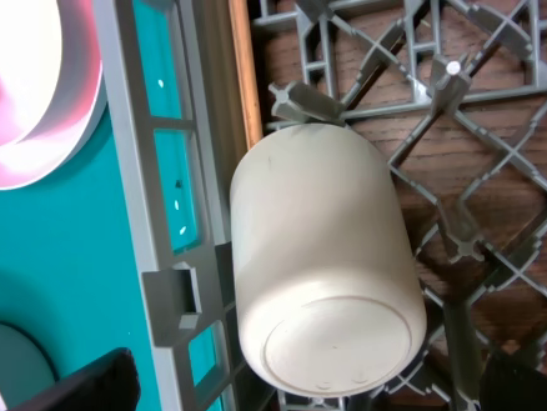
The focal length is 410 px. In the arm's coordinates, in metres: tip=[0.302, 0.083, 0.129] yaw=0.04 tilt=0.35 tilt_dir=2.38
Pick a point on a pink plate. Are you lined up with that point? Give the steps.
Pink plate: at (4, 168)
Where the gripper would land: (324, 334)
Offset right in the image ≈ -0.237 m
Offset up in the image ≈ 0.038 m
Image right, in the arm's axes = (cos(yaw), sin(yaw)) = (cos(0.04), sin(0.04)) = (0.999, 0.040)
Image up, in the arm's axes = (-sin(yaw), cos(yaw)) = (-0.040, 0.999)
Move = offset right × image right + offset up × image up = -0.237 × (0.999, 0.040) + 0.038 × (-0.040, 0.999) = (-0.238, 0.028) m
New position = tip + move = (0.302, 0.083) + (-0.238, 0.028) = (0.064, 0.111) m
Distance to move = √((-0.238)² + 0.028²) = 0.240 m
Lined up (within 0.02 m)? 0.240 ≥ 0.02, so no
